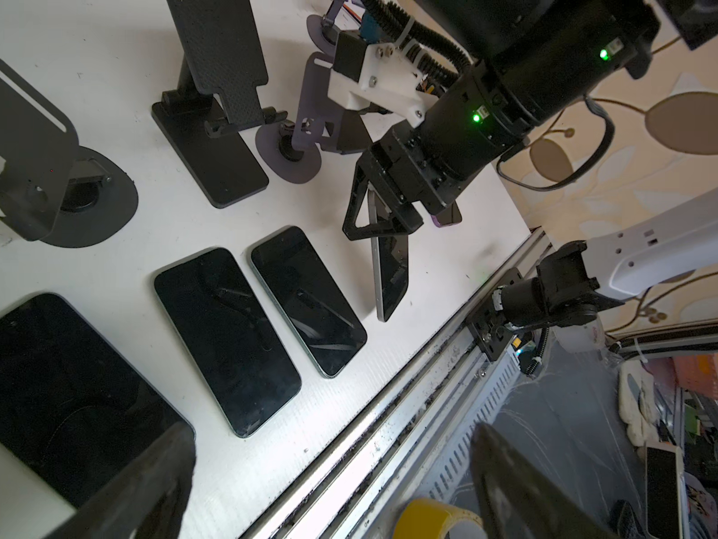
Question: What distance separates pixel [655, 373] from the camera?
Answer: I'd say 0.814 meters.

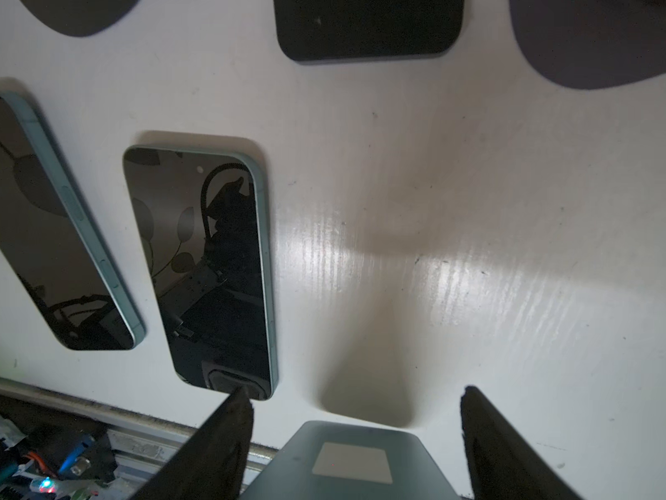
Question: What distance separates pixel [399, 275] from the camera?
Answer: I'd say 0.143 meters.

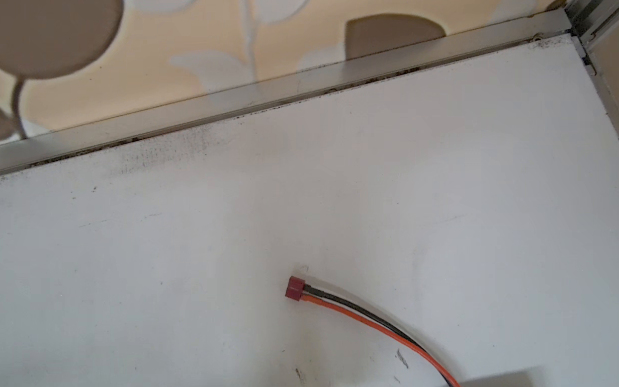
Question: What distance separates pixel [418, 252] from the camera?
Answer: I'd say 0.247 meters.

